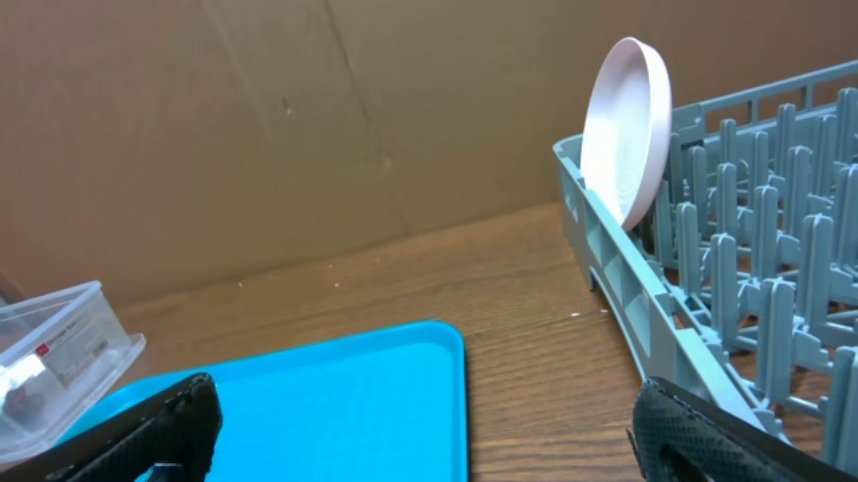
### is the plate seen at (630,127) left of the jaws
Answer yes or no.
no

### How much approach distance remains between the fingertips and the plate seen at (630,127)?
352 millimetres from the fingertips.

